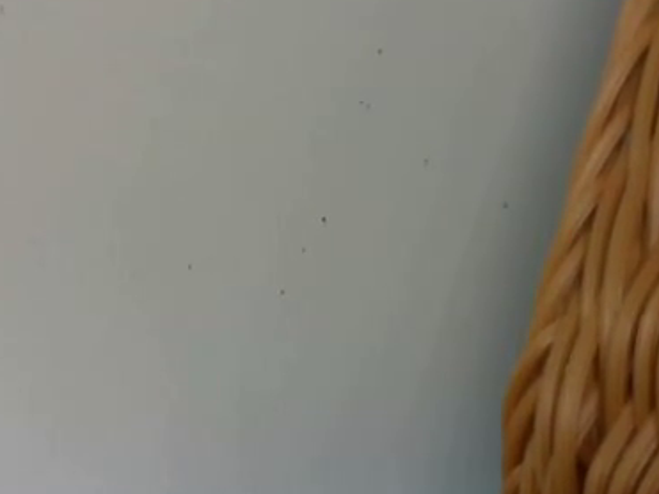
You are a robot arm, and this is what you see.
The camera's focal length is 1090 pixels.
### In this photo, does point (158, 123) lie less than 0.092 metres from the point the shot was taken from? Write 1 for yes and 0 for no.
0

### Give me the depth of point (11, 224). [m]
0.188 metres, roughly.

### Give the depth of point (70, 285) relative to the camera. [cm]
That's 19.5 centimetres.

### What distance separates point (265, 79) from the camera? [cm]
The camera is 22.0 centimetres from point (265, 79).

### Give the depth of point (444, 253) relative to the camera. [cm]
Close to 25.2 centimetres.

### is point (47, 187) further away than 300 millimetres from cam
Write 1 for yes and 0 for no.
0

